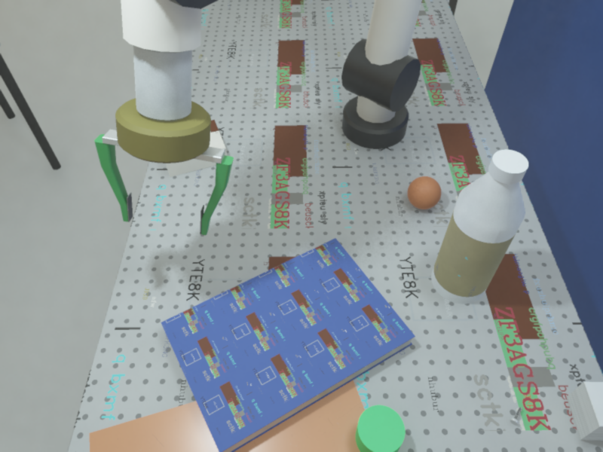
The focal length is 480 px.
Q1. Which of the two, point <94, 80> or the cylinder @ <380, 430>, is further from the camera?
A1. point <94, 80>

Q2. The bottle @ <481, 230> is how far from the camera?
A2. 17.7 inches

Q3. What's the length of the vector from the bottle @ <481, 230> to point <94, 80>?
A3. 75.1 inches

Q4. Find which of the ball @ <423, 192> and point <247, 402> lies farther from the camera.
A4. the ball @ <423, 192>

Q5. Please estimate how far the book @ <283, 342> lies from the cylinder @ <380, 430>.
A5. 5.0 inches

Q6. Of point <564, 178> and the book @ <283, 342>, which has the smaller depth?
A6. the book @ <283, 342>

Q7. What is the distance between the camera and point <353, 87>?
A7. 26.2 inches

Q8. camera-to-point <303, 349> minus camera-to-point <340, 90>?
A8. -12.3 inches

